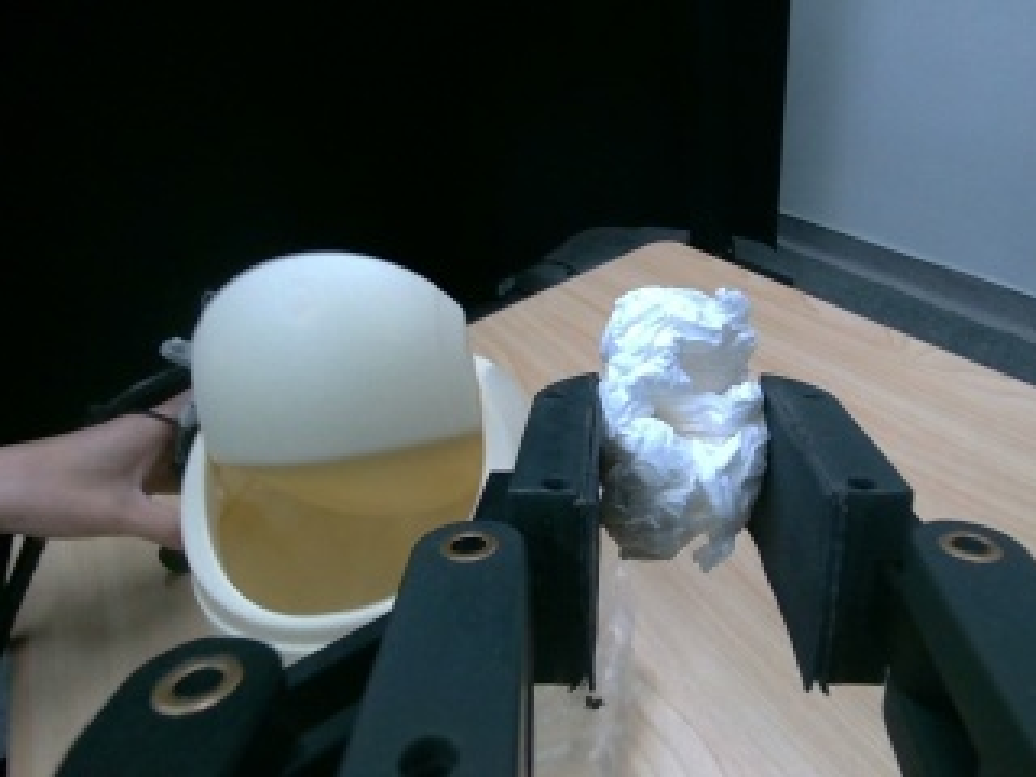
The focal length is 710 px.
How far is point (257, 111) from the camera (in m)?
1.157
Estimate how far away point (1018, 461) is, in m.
0.423
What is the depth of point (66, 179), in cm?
102.4
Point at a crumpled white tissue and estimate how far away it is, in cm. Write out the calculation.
Pixel: (681, 425)
Opposite edges: (684, 289), (684, 548)
Apparent span = 548 - 289 = 259 px
Physical span: about 3.7 cm
Depth = focal length * physical span / apparent span = 710 * 3.7 / 259 = 10.1 cm
